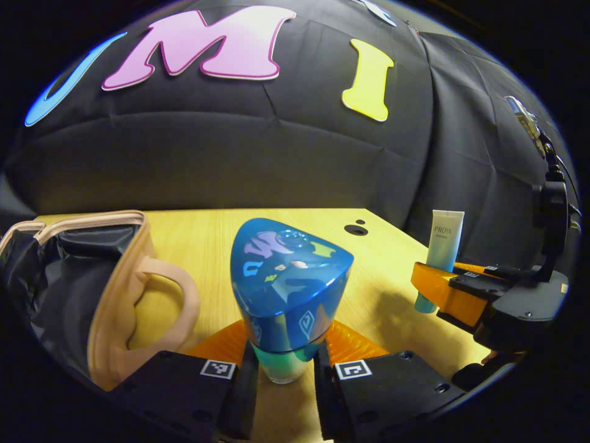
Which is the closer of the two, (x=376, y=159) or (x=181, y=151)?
(x=181, y=151)

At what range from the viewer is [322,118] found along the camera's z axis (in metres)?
0.377

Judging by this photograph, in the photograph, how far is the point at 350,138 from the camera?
1.411 ft

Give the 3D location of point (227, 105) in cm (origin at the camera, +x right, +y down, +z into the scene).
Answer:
(-12.4, -24.5, 29.5)

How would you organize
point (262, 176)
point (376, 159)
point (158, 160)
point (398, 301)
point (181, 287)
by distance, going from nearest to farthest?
point (181, 287) → point (398, 301) → point (158, 160) → point (262, 176) → point (376, 159)

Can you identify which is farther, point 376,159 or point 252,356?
point 376,159

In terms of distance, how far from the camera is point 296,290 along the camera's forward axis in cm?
6.1

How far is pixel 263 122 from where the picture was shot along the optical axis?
1.131ft

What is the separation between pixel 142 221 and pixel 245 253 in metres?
0.228

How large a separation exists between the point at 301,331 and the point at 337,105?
46.4cm

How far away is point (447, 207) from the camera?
51.5 cm

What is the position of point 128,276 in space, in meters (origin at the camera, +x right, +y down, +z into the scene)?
(-0.163, 0.060, 0.136)

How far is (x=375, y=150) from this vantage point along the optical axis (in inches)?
18.71

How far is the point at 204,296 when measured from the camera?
0.201 meters

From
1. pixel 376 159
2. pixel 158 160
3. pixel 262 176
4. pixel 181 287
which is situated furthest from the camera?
pixel 376 159

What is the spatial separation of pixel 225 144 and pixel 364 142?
33.4 centimetres

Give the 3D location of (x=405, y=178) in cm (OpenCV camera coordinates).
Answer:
(36.6, -16.3, 57.4)

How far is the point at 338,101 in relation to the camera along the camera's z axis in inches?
14.16

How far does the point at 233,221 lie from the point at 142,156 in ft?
0.844

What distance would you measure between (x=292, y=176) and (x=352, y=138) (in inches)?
7.28

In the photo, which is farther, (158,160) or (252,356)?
(158,160)

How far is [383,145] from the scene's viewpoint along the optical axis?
0.475m
